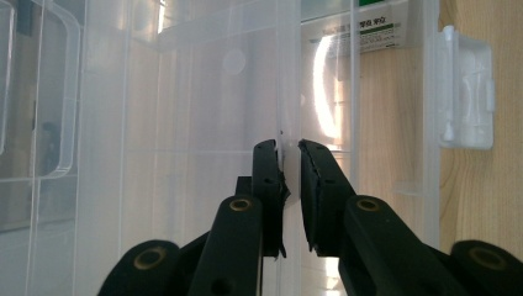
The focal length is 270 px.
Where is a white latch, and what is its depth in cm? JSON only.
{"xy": [457, 57], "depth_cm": 14.0}
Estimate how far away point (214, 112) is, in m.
0.216
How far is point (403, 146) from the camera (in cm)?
23.5
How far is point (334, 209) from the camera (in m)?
0.079
